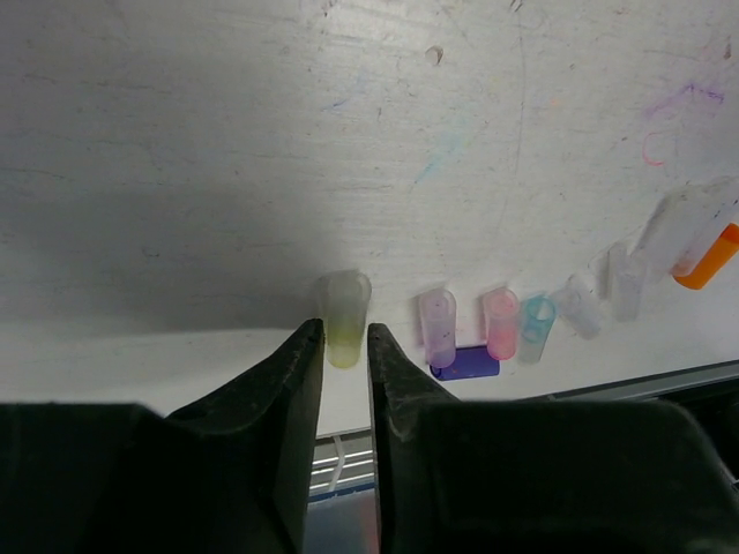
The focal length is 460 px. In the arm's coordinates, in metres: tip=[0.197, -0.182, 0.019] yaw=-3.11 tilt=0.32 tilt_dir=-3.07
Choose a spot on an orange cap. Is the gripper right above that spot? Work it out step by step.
Orange cap: pixel (724, 247)
Going straight down, the gripper lands at: (341, 325)
Error right in the image ≈ 0.155 m
Error up in the image ≈ -0.003 m
Image right, in the arm's axes = (cos(yaw), sin(yaw)) = (cos(-3.11), sin(-3.11)) = (-1.000, -0.032)
Image up, in the arm's axes = (-sin(yaw), cos(yaw)) = (0.032, -1.000)
Move = error right · image right + error up · image up = 0.155 · (-1.000, -0.032) + (-0.003) · (0.032, -1.000) = (-0.155, -0.002) m
Target = tip + move = (0.197, -0.182) + (-0.155, -0.002) = (0.042, -0.184) m
Distance to move = √((-0.155)² + (-0.002)²) = 0.155 m
Lined up (within 0.02 m)? 0.155 ≥ 0.02, so no
